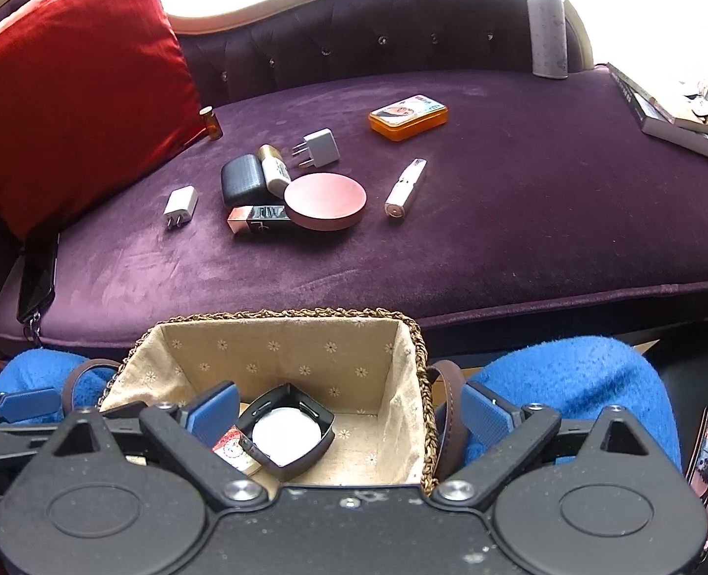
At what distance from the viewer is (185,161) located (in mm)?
471

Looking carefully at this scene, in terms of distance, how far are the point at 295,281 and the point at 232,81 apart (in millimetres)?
509

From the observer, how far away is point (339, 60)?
0.56 metres

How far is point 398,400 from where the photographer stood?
0.24m

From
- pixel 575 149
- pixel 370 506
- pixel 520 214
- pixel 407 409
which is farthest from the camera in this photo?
pixel 575 149

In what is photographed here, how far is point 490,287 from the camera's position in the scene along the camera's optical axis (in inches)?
10.68

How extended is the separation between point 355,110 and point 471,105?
15.8 centimetres

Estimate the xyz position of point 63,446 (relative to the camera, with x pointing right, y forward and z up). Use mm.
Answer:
(-70, 61, -37)

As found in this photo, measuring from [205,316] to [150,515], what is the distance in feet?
0.86

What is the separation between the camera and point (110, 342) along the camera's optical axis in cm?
31.2

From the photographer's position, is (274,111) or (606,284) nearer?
(606,284)

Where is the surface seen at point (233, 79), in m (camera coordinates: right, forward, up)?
(-0.223, 0.581, 0.390)

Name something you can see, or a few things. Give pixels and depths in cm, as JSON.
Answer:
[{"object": "cloth-lined woven basket", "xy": [293, 354], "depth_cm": 28.7}, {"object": "round pink compact", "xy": [326, 200], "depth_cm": 31.6}, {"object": "black square case", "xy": [288, 433], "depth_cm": 27.6}, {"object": "pink tube", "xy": [406, 189], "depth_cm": 31.7}, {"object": "orange tin", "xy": [408, 111], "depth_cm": 39.5}, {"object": "white charger", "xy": [181, 208], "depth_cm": 36.5}]

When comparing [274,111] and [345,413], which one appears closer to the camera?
[345,413]

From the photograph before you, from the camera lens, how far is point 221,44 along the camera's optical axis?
532 mm

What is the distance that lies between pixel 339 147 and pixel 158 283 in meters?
0.25

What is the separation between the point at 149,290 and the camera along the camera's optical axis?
32.7 cm

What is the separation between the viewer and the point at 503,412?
0.309ft
